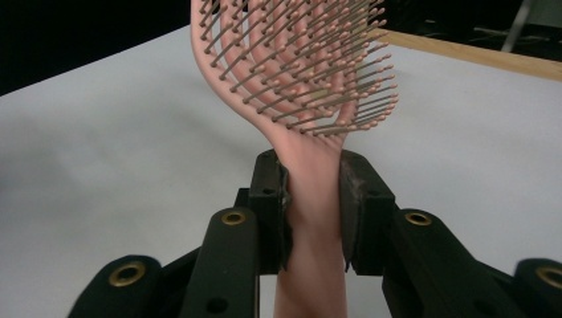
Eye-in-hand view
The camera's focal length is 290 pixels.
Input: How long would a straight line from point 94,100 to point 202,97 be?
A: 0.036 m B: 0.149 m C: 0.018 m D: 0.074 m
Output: B: 0.149 m
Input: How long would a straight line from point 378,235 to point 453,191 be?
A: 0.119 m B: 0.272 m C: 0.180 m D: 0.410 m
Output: C: 0.180 m
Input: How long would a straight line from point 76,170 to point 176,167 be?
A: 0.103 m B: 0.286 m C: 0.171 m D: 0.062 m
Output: A: 0.103 m
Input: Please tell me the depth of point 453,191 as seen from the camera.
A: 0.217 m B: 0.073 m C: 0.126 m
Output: A: 0.217 m
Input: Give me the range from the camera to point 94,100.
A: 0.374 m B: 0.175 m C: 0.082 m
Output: A: 0.374 m
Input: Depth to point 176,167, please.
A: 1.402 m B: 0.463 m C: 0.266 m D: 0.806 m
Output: C: 0.266 m
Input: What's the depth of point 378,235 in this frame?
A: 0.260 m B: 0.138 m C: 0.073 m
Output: C: 0.073 m
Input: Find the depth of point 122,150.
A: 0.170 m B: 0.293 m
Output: B: 0.293 m
